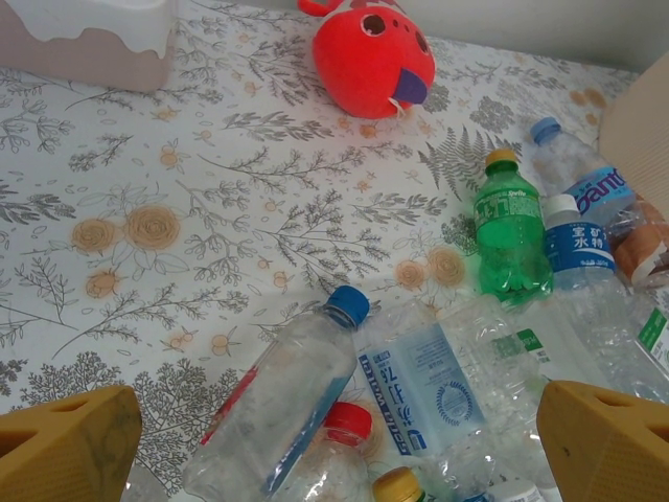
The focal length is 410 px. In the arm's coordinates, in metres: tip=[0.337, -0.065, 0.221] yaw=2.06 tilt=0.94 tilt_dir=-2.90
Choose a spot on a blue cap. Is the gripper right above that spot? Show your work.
Blue cap: at (347, 298)
Spot straight below the gripper: (248, 433)
Offset right in the picture ≈ 0.065 m
Offset up in the picture ≈ 0.092 m
Picture right, in the arm's axes = (cos(yaw), sin(yaw)) = (cos(2.06), sin(2.06)) = (-0.470, 0.883)
Picture up, in the arm's axes = (-sin(yaw), cos(yaw)) = (-0.883, -0.470)
Move = offset right × picture right + offset up × picture up = 0.065 × (-0.470, 0.883) + 0.092 × (-0.883, -0.470) = (-0.112, 0.014) m
Goal = tip + move = (0.337, -0.065) + (-0.112, 0.014) = (0.225, -0.051) m
Distance to move = √((-0.112)² + 0.014²) = 0.113 m
Lined up (within 0.02 m)? 0.113 ≥ 0.02, so no
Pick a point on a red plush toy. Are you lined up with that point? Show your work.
Red plush toy: at (372, 56)
Spot straight below the gripper: (248, 433)
Offset right in the picture ≈ 0.077 m
Offset up in the picture ≈ 0.299 m
Picture right, in the arm's axes = (cos(yaw), sin(yaw)) = (cos(2.06), sin(2.06)) = (-0.470, 0.883)
Picture up, in the arm's axes = (-sin(yaw), cos(yaw)) = (-0.883, -0.470)
Move = offset right × picture right + offset up × picture up = 0.077 × (-0.470, 0.883) + 0.299 × (-0.883, -0.470) = (-0.300, -0.073) m
Goal = tip + move = (0.337, -0.065) + (-0.300, -0.073) = (0.037, -0.138) m
Distance to move = √((-0.300)² + (-0.073)²) = 0.309 m
Lined up (within 0.02 m)? 0.309 ≥ 0.02, so no
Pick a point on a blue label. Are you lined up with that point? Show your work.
Blue label: at (575, 245)
Spot straight below the gripper: (248, 433)
Offset right in the picture ≈ 0.287 m
Offset up in the picture ≈ 0.161 m
Picture right, in the arm's axes = (cos(yaw), sin(yaw)) = (cos(2.06), sin(2.06)) = (-0.470, 0.883)
Picture up, in the arm's axes = (-sin(yaw), cos(yaw)) = (-0.883, -0.470)
Move = offset right × picture right + offset up × picture up = 0.287 × (-0.470, 0.883) + 0.161 × (-0.883, -0.470) = (-0.277, 0.178) m
Goal = tip + move = (0.337, -0.065) + (-0.277, 0.178) = (0.060, 0.113) m
Distance to move = √((-0.277)² + 0.178²) = 0.329 m
Lined up (within 0.02 m)? 0.329 ≥ 0.02, so no
